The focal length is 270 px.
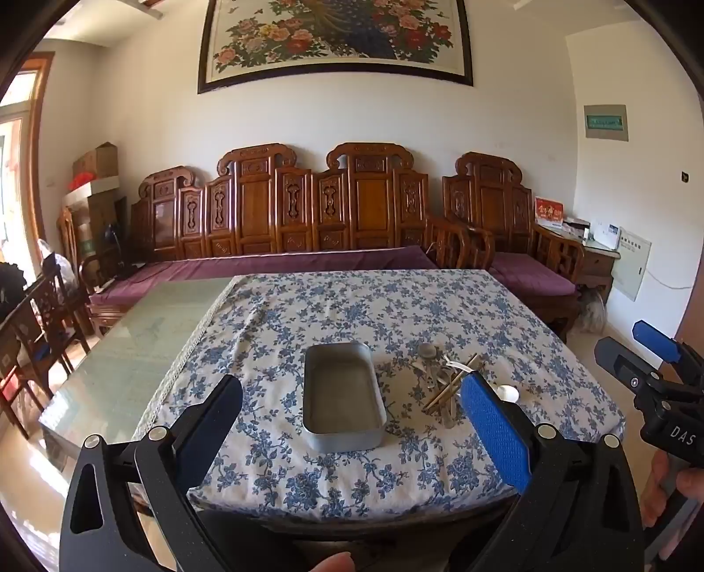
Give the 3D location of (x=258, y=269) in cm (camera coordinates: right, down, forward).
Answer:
(-48.8, -15.6, 135.1)

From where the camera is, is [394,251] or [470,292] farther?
[394,251]

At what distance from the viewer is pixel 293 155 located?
56.95 inches

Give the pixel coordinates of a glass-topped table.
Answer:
(145, 335)

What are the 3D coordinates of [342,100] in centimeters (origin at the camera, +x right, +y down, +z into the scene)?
(-5.2, -121.3, 133.1)

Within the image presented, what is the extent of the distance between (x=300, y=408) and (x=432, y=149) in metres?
1.652

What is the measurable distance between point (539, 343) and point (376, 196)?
49.09 inches

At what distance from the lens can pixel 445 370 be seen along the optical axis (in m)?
0.518

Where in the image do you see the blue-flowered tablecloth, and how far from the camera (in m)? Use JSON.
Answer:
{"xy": [308, 317], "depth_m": 0.714}

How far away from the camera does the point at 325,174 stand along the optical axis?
1.494 meters

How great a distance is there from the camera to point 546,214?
1529mm

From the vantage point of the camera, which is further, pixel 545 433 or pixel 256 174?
pixel 256 174

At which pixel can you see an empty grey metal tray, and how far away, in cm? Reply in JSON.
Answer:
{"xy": [343, 396], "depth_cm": 46.8}

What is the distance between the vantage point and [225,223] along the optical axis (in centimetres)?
153.8

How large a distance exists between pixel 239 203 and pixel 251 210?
0.330 feet

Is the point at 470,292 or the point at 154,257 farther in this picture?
the point at 154,257

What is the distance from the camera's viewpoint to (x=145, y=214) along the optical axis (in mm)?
1481

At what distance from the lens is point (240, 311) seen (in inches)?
29.20

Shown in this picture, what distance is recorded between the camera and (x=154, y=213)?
1.488 meters

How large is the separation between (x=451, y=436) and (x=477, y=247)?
1.064m
